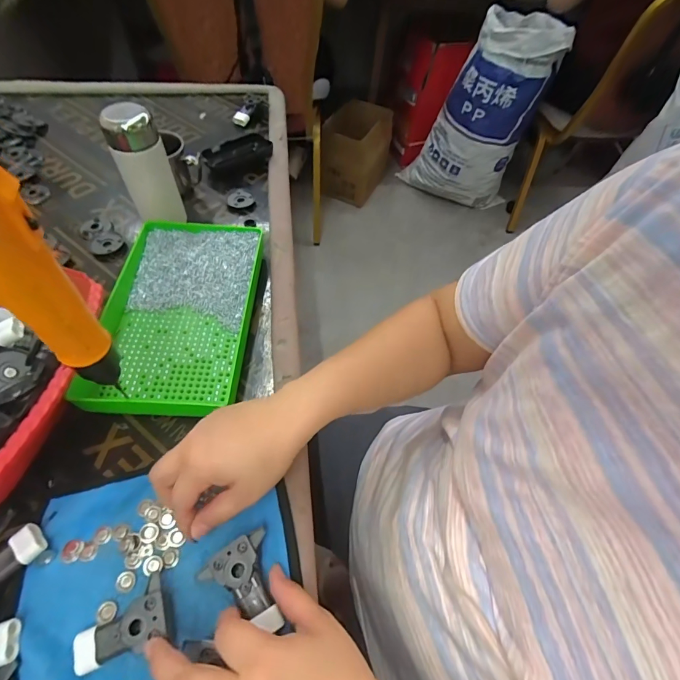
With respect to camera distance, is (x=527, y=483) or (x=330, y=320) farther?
(x=330, y=320)

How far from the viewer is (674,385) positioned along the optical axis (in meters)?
0.178

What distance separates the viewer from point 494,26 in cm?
135.2

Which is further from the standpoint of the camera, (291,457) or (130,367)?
(130,367)

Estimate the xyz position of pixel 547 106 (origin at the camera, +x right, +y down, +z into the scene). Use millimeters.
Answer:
(811, -912, 1474)

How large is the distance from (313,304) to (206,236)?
102.6 centimetres

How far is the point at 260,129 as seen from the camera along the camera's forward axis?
0.672 meters

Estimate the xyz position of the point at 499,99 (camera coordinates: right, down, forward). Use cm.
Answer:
(61.4, -92.7, 145.2)

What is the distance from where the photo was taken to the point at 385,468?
1.402 ft

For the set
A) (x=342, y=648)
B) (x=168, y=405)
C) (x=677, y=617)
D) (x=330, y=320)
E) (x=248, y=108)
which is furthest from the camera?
(x=330, y=320)

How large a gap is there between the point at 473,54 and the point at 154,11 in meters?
1.241

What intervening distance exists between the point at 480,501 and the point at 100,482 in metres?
0.317

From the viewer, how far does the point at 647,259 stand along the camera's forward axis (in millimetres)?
199

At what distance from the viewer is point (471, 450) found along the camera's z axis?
28.0 cm

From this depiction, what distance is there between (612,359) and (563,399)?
0.036m

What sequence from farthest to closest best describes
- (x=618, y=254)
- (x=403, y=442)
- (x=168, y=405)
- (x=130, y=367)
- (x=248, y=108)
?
(x=248, y=108) → (x=403, y=442) → (x=130, y=367) → (x=168, y=405) → (x=618, y=254)

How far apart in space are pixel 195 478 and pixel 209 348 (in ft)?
0.556

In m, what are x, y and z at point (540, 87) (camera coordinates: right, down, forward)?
(0.754, -0.949, 1.417)

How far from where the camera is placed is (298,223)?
164.8cm

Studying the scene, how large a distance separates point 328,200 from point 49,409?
169.3 centimetres

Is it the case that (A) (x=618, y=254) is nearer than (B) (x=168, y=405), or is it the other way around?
(A) (x=618, y=254)

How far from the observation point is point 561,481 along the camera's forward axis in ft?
0.697

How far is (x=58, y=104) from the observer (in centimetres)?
68.6
